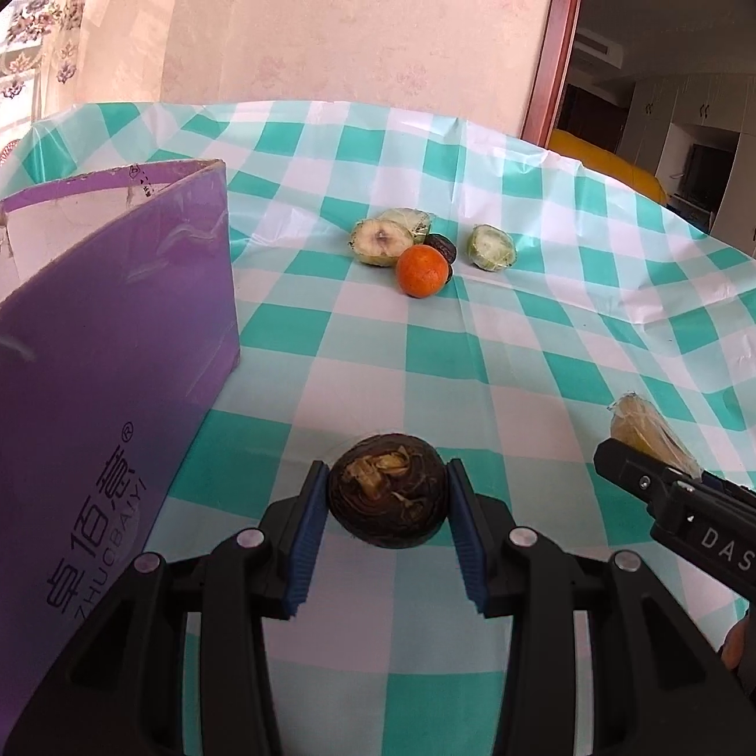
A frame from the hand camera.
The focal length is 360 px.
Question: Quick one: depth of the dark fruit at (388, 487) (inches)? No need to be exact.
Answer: I'd say 4 inches.

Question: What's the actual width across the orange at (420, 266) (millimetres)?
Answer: 44 millimetres wide.

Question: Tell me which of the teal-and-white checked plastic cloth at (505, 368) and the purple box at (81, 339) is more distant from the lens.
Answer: The teal-and-white checked plastic cloth, it's more distant.

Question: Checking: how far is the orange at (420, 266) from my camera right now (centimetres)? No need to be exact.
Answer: About 28 centimetres from the camera.

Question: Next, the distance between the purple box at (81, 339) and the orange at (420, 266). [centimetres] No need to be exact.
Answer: It comes to 25 centimetres.

